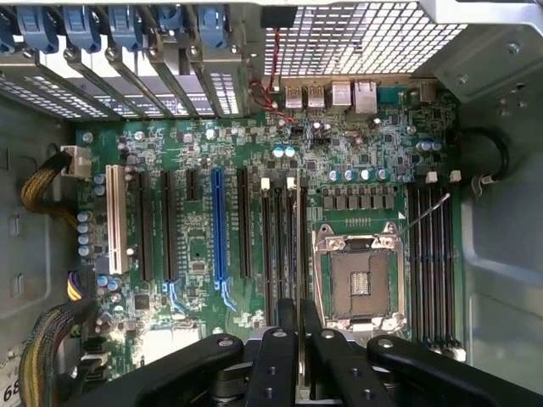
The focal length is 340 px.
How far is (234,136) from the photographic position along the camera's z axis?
0.28m

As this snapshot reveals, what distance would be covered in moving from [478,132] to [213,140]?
208 millimetres

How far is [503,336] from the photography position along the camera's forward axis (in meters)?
0.24

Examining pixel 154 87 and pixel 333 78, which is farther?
pixel 333 78

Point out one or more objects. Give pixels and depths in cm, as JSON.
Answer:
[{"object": "processor socket", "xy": [355, 280], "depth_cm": 28.1}, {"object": "motherboard", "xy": [212, 143], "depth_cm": 27.8}, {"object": "ram", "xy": [291, 237], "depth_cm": 27.8}]

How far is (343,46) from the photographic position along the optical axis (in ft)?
0.65

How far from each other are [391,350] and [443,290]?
0.723 feet

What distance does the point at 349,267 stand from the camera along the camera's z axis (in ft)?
0.92

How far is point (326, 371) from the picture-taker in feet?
0.29

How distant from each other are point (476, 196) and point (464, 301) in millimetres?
91

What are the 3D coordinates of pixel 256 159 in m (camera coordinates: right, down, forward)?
(-0.012, -0.040, 0.279)

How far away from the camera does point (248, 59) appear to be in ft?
0.69

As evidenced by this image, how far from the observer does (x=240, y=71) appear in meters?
0.18

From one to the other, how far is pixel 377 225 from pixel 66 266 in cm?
25.6

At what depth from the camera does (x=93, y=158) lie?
273 mm

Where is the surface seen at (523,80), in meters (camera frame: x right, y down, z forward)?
(0.144, -0.073, 0.188)

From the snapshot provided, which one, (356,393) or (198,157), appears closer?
(356,393)

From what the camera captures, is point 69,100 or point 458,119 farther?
point 458,119
